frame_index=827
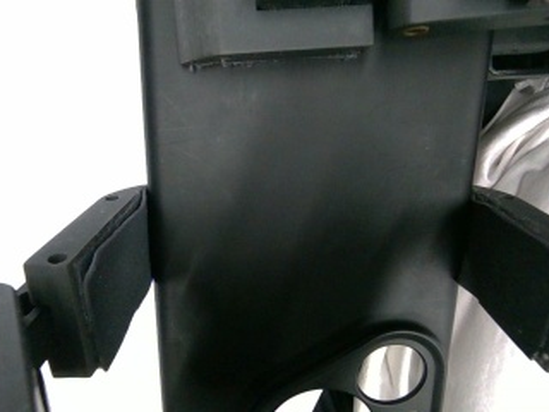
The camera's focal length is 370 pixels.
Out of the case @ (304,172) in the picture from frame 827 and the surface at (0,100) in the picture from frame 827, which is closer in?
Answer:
The case @ (304,172) in the picture from frame 827
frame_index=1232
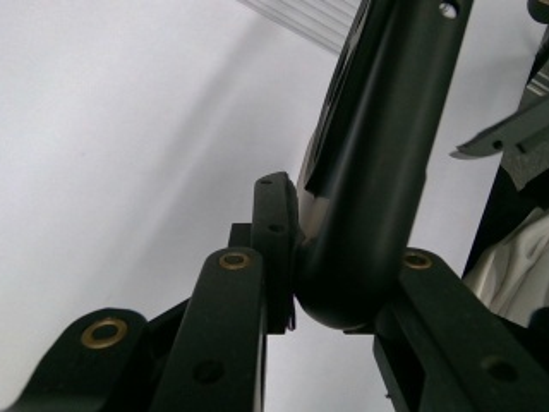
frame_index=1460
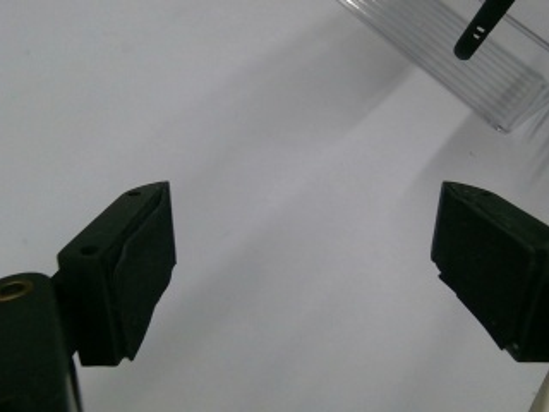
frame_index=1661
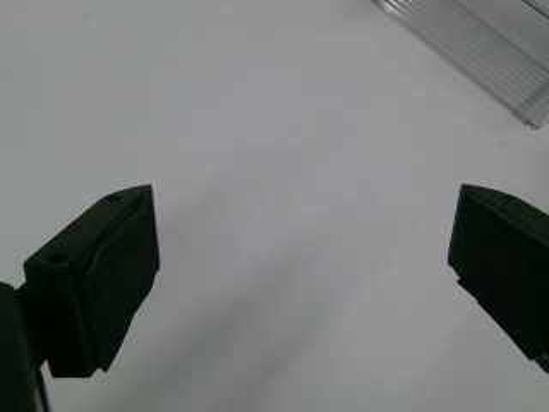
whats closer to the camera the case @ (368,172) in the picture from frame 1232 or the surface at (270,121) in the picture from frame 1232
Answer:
The case @ (368,172) in the picture from frame 1232
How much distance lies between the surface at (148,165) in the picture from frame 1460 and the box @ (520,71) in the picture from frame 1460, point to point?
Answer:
Approx. 13.4 inches
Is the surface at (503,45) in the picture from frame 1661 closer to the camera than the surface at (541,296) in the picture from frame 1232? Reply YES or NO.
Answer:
NO
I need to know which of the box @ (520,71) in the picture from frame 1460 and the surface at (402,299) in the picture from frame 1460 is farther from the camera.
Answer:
The box @ (520,71) in the picture from frame 1460
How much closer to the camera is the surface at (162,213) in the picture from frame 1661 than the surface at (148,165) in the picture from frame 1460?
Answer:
1.2 inches
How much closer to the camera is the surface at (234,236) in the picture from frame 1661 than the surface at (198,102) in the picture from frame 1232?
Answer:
1.9 inches
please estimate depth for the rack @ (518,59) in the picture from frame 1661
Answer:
Approx. 14.1 inches
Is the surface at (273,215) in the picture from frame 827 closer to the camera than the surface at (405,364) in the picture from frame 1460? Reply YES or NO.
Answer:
YES
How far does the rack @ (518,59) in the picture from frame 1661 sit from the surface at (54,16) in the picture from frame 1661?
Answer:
Approx. 16.0 inches
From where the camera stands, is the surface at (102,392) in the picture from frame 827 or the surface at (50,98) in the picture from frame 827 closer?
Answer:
The surface at (50,98) in the picture from frame 827
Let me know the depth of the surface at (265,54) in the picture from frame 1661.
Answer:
Approx. 11.4 inches
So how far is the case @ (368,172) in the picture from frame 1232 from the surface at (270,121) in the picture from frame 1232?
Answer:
Approx. 8.0 inches
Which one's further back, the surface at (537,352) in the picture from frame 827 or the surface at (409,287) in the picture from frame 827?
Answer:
The surface at (409,287) in the picture from frame 827
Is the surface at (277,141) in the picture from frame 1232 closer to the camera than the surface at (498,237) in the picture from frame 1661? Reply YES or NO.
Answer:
NO
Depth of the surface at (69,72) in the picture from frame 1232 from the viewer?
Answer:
Approx. 9.8 inches
